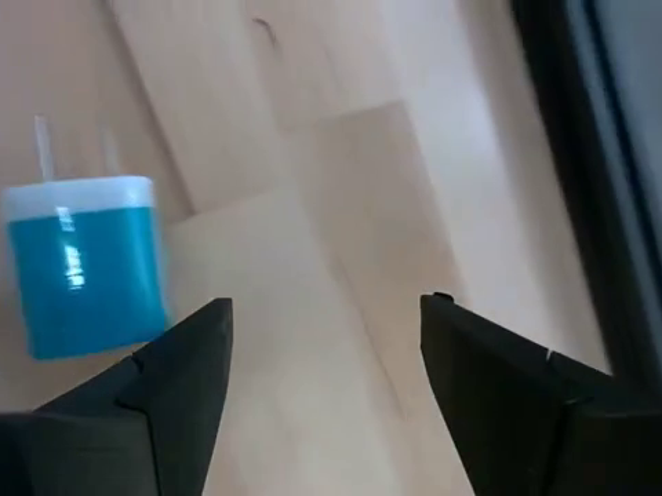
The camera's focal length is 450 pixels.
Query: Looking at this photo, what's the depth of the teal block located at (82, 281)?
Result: 0.086 metres
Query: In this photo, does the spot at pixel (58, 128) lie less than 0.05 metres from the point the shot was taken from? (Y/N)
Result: N
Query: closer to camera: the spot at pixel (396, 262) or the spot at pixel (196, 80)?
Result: the spot at pixel (196, 80)
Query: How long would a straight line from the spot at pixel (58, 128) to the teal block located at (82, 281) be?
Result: 0.049 metres
